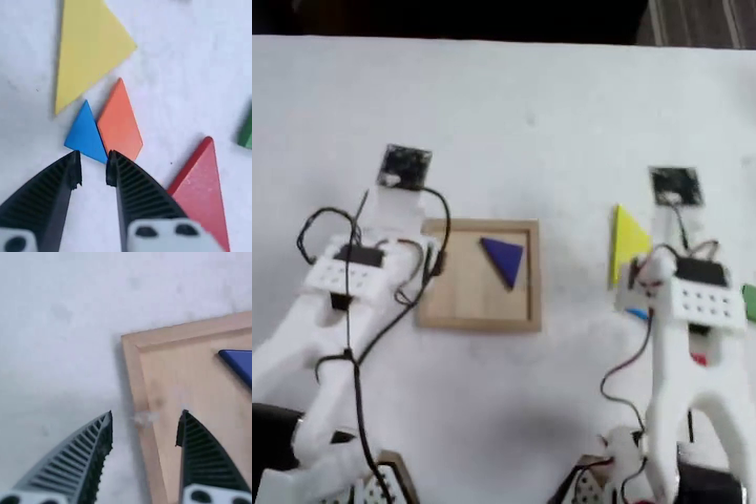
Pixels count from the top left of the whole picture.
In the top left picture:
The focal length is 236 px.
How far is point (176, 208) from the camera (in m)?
0.09
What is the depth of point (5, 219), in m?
0.08
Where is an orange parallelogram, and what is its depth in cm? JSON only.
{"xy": [119, 123], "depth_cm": 15.1}
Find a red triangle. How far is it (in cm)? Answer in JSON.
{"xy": [202, 189], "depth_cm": 15.6}
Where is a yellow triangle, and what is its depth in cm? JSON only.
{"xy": [87, 50], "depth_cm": 14.4}
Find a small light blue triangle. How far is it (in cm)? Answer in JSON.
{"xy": [85, 135], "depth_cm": 15.2}
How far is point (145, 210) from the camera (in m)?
0.09
